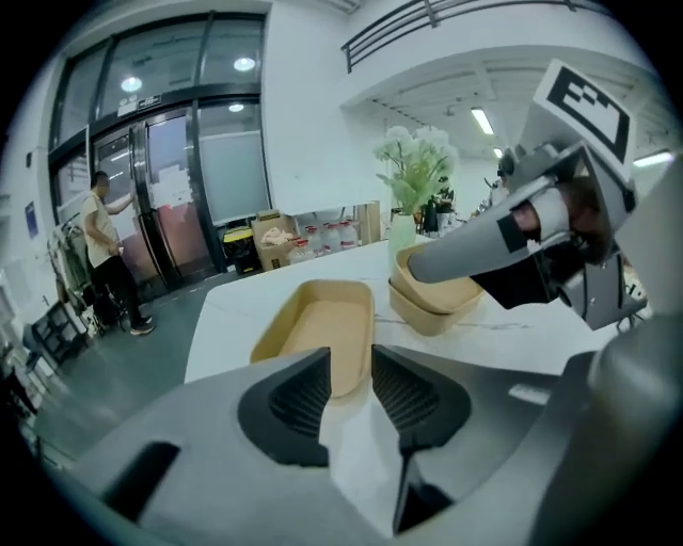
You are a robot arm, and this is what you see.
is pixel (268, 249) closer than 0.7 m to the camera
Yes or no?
No.
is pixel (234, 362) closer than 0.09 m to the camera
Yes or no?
No.
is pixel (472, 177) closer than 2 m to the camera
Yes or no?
No.
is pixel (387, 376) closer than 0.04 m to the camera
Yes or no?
No.
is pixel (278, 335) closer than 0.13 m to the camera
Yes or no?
No.
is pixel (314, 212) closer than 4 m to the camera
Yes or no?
Yes.
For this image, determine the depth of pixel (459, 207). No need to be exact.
Depth: 3.9 m.
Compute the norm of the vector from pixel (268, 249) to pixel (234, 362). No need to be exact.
It's about 1.5 m.
